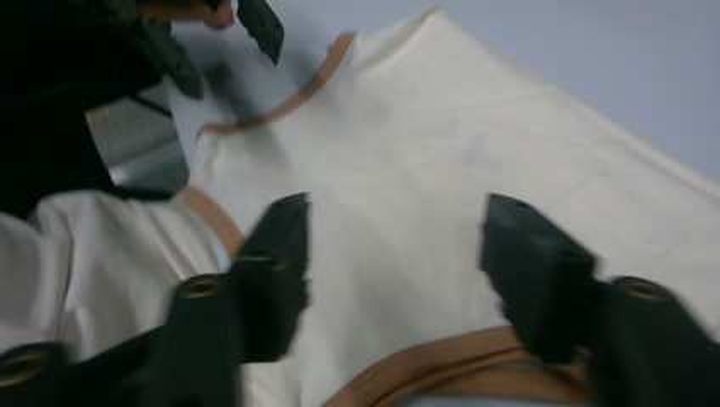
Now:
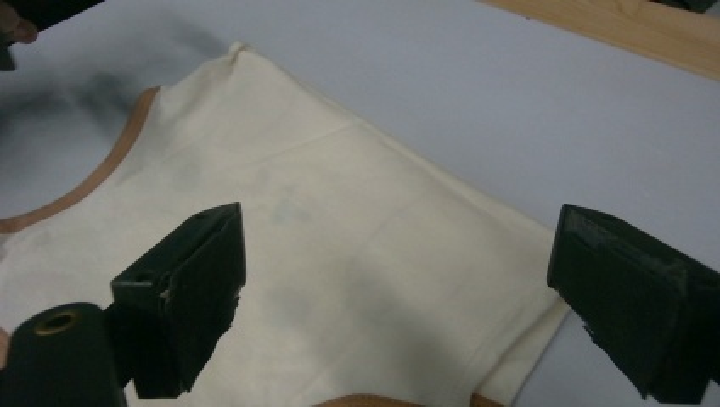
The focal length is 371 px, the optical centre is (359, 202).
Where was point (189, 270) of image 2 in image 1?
on the gripper
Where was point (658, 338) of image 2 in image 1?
on the gripper
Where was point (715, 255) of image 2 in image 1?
out of view
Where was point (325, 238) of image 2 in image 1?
[672, 97]
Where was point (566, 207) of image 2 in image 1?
on the gripper
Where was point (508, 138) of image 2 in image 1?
out of view
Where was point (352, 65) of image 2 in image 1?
out of view
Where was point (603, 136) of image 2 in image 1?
out of view
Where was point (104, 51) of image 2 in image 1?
out of view
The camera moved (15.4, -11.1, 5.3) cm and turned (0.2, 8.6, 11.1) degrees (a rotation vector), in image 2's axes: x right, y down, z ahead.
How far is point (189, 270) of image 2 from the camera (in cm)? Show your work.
Match in image 1: it moves with the camera, so can't triangulate
Estimated depth ≈ 6.6 cm
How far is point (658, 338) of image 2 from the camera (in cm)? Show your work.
Match in image 1: it moves with the camera, so can't triangulate
Estimated depth ≈ 6.4 cm
